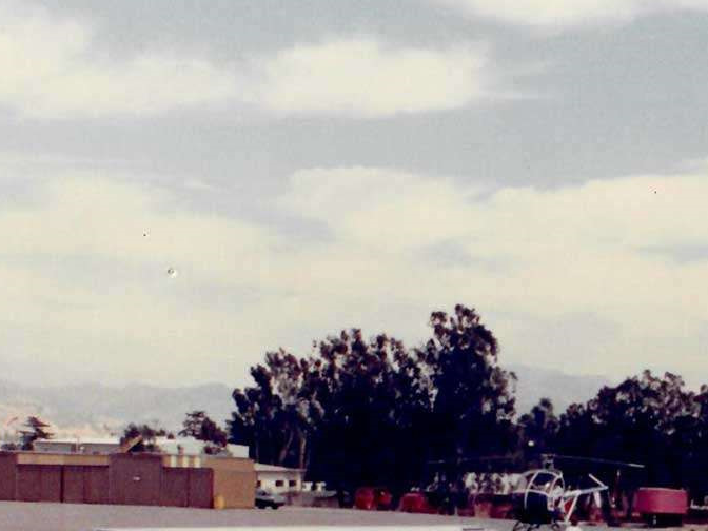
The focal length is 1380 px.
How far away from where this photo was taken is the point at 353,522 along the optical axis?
7146 centimetres

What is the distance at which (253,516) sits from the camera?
73.3 m

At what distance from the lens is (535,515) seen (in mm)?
49457

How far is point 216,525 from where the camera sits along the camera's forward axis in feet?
212
